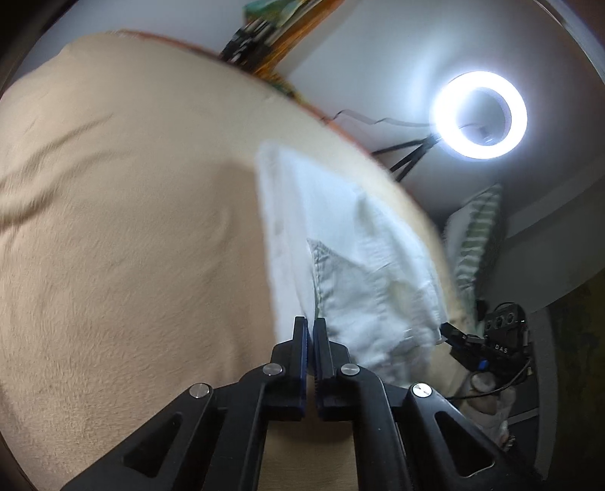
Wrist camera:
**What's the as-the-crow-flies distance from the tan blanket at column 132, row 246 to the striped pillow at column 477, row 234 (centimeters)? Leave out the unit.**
106.2

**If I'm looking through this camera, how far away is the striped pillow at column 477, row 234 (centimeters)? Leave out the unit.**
77.5

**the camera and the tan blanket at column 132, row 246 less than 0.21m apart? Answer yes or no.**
yes

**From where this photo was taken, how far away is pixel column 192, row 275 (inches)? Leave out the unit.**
5.1

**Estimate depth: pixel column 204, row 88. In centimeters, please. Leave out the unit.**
22.5

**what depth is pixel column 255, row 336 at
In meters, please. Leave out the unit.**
0.136

